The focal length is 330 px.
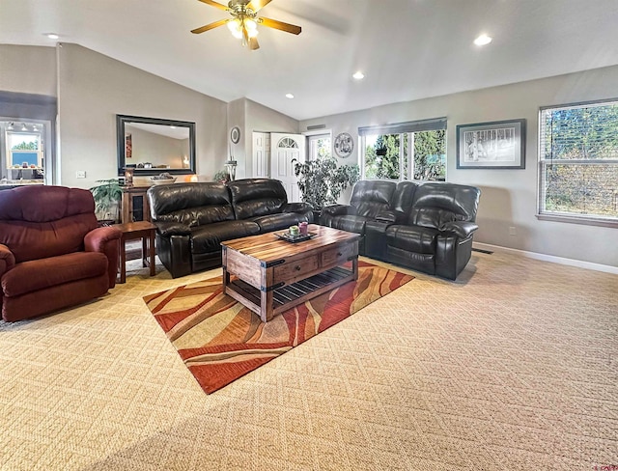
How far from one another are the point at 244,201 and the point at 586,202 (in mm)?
4656

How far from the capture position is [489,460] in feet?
4.91

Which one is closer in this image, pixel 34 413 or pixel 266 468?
pixel 266 468

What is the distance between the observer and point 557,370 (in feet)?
7.07

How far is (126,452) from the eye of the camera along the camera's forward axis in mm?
1536

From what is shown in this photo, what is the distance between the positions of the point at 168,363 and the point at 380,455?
1.45 m

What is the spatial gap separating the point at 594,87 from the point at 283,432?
5180mm

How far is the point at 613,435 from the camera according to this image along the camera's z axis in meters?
1.64

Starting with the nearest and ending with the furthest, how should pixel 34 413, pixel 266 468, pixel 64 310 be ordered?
pixel 266 468 → pixel 34 413 → pixel 64 310

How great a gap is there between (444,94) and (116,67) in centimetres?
580

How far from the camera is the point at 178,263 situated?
3.79 meters

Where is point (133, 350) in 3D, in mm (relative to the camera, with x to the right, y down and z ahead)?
(-1244, 819, 2363)

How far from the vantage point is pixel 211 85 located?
6.64 m

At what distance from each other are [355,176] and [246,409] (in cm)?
561

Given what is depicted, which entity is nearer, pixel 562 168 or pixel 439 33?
pixel 439 33

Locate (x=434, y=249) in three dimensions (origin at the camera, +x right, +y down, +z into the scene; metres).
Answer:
(1.44, 0.16, 3.84)

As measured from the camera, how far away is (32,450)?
1.54m

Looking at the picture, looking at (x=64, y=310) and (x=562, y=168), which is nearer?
(x=64, y=310)

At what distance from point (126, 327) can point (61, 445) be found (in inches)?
46.8

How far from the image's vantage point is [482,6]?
3.17 metres

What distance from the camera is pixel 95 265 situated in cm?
304

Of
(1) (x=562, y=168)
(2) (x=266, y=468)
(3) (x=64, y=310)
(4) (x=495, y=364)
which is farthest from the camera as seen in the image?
(1) (x=562, y=168)

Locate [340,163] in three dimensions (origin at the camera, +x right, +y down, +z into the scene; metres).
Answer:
(0.69, -1.57, 7.28)
